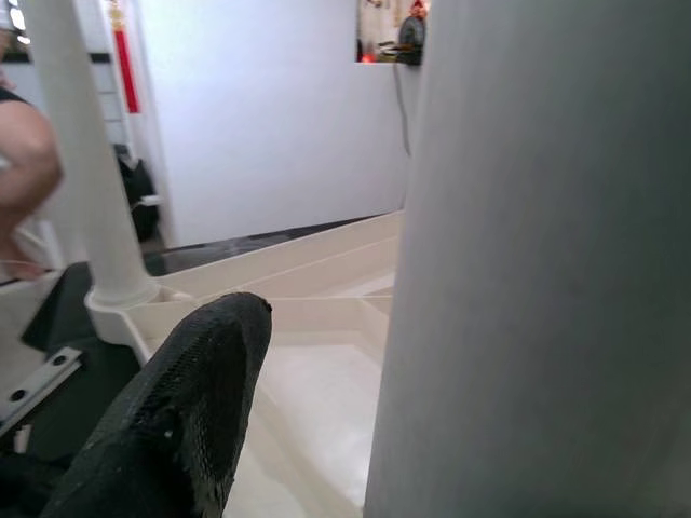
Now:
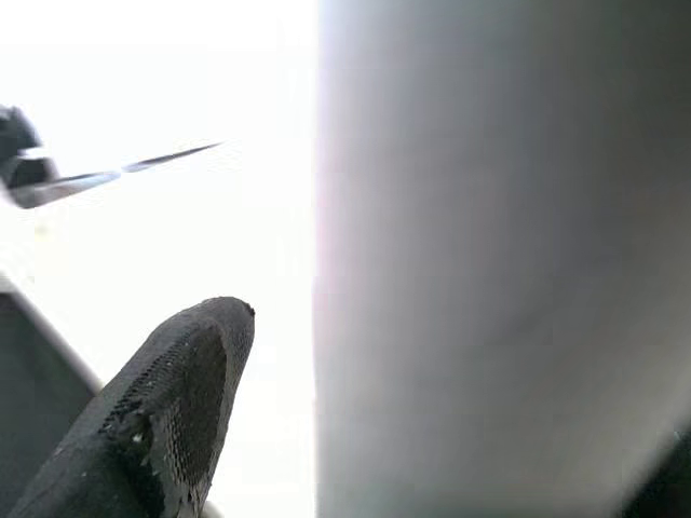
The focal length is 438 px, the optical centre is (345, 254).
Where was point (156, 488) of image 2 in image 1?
on the gripper
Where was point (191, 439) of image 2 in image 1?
on the gripper
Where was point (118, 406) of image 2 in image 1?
on the gripper
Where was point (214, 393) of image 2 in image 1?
on the gripper
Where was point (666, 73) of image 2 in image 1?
out of view
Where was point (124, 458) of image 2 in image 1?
on the gripper
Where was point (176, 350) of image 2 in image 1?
on the gripper
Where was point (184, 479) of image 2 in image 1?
on the gripper
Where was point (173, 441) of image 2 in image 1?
on the gripper
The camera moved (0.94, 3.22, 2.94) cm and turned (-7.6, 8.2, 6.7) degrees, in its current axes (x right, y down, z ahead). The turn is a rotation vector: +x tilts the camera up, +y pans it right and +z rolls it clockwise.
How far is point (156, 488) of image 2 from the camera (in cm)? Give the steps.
Same point in image 1: it moves with the camera, so can't triangulate
Estimated depth ≈ 5.8 cm
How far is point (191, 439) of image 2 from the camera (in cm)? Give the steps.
Same point in image 1: it moves with the camera, so can't triangulate
Estimated depth ≈ 6.6 cm
